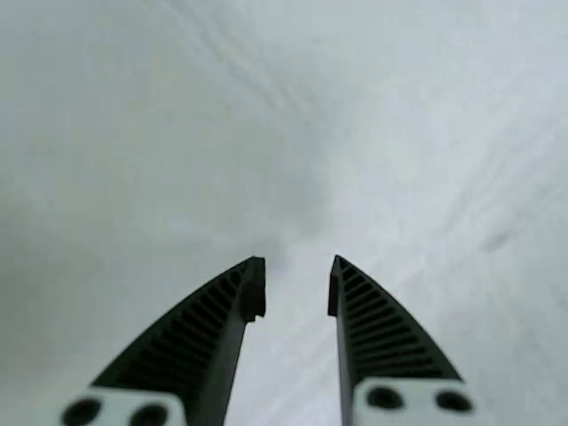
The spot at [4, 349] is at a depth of 14.0 centimetres.
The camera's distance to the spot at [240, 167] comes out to 14.3 centimetres.
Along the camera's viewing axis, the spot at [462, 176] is 14.8 centimetres out.
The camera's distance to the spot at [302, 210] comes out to 14.5 centimetres.
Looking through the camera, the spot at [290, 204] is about 14.4 centimetres away.
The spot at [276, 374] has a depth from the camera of 14.6 centimetres.
